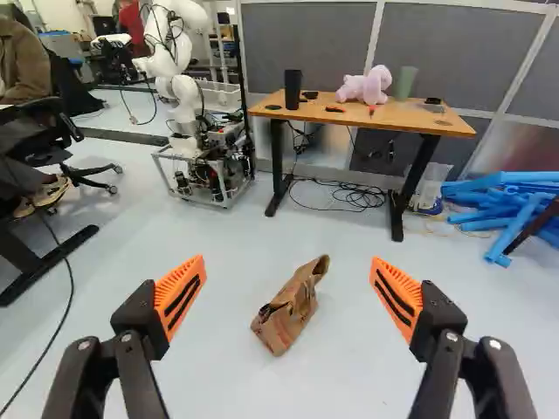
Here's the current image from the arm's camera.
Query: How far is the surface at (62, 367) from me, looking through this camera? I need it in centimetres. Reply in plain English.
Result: About 8.8 centimeters from the camera.
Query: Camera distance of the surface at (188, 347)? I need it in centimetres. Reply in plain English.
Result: 88.4 centimeters.
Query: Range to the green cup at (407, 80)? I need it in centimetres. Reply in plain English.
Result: Estimated at 115.9 centimeters.
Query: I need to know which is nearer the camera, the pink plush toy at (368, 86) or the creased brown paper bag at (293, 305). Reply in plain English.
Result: It's the creased brown paper bag.
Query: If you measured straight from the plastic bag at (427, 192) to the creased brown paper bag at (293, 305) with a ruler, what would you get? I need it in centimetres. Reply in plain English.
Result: roughly 118.8 centimeters
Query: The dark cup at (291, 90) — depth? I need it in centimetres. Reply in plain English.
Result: I'd estimate 95.6 centimeters.
